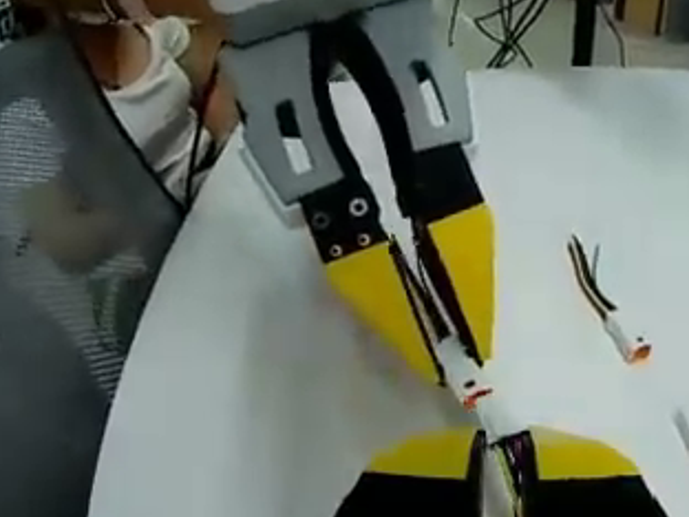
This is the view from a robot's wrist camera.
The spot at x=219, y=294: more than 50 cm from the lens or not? no
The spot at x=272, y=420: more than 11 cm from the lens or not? yes
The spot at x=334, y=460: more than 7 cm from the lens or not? yes
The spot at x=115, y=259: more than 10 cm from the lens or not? yes
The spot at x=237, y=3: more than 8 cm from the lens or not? yes
